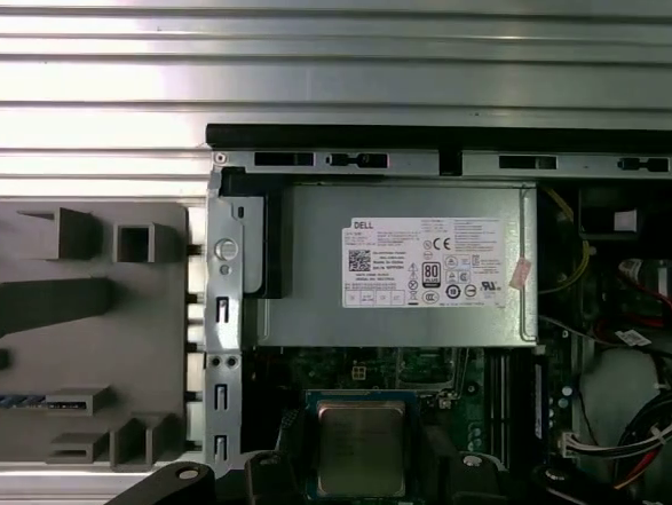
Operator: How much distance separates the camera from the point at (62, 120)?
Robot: It's 37.4cm away.
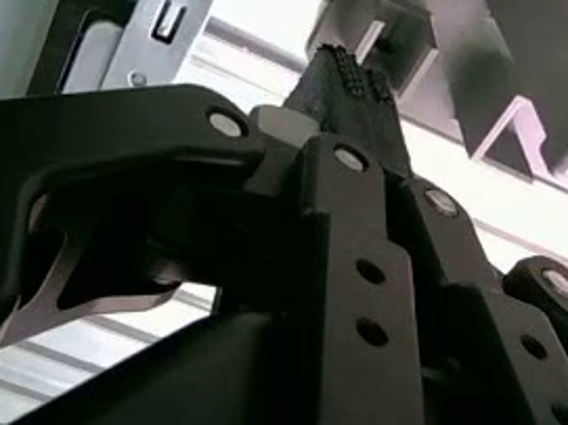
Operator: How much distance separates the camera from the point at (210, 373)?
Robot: It's 8.1cm away.
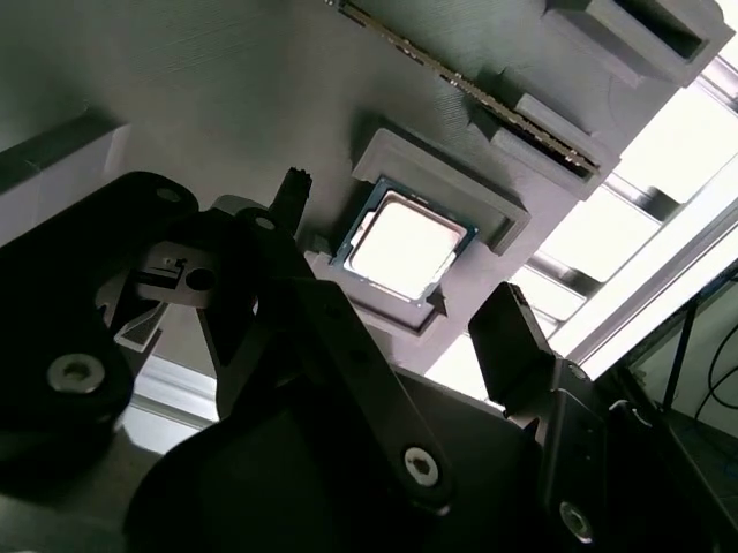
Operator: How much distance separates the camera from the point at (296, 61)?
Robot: It's 13.3cm away.
